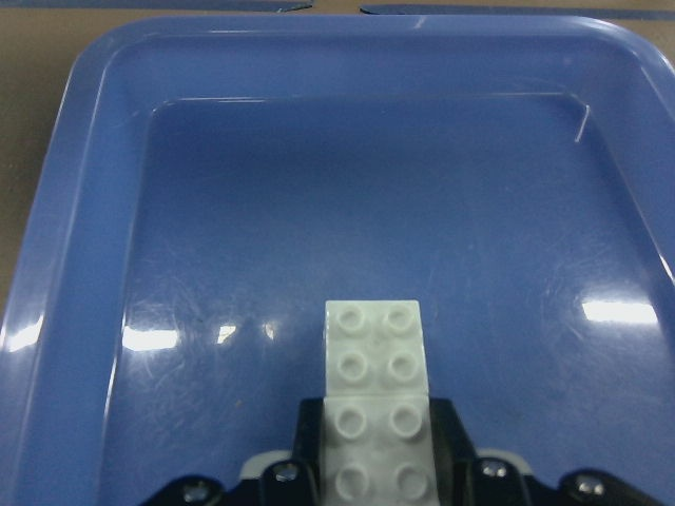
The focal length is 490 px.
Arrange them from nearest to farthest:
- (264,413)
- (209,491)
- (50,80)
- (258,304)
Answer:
(209,491) → (264,413) → (258,304) → (50,80)

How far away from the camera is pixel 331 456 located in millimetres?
121

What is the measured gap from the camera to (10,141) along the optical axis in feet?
0.718

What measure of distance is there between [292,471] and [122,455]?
0.245 ft

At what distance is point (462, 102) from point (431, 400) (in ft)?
0.517

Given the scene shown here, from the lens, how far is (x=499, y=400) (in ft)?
0.557

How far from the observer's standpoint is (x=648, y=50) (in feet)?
0.749

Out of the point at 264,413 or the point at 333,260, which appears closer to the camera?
the point at 264,413

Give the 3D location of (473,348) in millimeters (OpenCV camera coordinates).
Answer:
(47, 36, 179)

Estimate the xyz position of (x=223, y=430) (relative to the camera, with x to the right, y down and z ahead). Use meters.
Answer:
(-0.040, 0.059, 0.160)

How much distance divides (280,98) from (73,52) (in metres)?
0.113

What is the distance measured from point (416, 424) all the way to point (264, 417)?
0.053 metres

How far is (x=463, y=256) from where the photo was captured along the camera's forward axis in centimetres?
19.9

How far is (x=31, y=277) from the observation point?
0.152 metres

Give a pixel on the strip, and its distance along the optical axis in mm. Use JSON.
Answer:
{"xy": [378, 357], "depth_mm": 154}

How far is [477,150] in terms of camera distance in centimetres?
23.0

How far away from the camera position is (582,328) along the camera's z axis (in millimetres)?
186

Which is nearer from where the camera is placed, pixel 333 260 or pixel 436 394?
pixel 436 394
